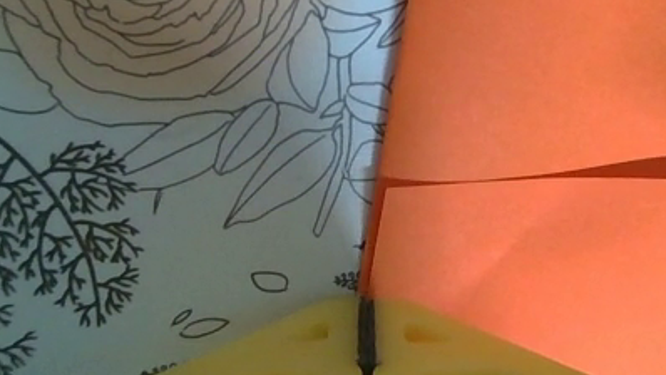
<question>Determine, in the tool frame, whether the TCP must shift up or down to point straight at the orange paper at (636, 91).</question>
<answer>Up</answer>
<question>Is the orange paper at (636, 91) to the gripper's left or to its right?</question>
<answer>Right</answer>
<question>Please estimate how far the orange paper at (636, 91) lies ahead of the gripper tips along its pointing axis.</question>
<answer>2.2 cm</answer>
